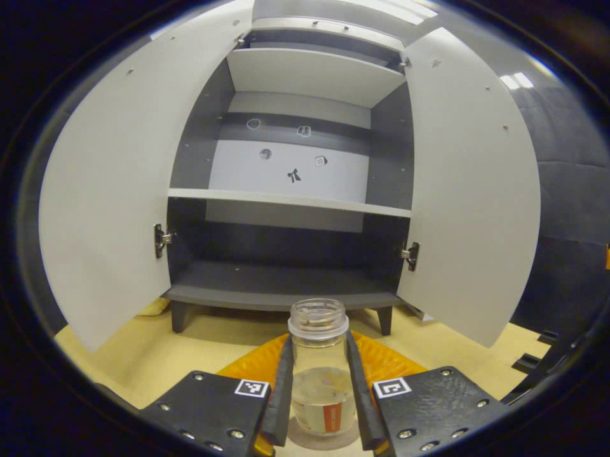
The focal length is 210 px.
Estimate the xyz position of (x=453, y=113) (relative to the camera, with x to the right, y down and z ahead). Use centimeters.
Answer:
(27.1, -25.0, 24.4)

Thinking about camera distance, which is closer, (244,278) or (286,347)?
(286,347)

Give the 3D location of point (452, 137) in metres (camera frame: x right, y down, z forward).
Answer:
(0.264, -0.192, 0.262)

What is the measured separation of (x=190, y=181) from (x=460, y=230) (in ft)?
1.87

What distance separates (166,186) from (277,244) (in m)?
0.38

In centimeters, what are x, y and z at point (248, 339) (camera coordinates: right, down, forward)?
(-13.5, 28.5, 38.8)

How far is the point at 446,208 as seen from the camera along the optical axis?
0.954 ft

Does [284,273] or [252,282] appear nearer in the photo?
[252,282]

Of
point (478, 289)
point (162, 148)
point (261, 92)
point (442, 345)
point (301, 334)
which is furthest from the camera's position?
point (261, 92)

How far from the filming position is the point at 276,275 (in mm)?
496

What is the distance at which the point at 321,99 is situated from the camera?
1.945 ft

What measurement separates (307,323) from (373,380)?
0.182 feet

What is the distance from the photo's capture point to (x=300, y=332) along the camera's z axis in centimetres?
10.8

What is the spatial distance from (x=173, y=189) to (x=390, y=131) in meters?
0.58

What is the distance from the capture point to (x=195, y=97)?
0.28 metres

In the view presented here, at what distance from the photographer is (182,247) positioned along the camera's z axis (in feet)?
1.35

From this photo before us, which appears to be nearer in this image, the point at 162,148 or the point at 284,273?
the point at 162,148

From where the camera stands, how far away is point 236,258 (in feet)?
1.93

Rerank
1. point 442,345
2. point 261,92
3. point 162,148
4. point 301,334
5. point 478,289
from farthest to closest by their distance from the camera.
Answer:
point 261,92, point 442,345, point 162,148, point 478,289, point 301,334

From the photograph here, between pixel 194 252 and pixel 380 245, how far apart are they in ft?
1.65

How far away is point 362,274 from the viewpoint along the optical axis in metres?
0.55

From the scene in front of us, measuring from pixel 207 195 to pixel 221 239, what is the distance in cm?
29.5

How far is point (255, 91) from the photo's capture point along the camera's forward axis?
0.56m
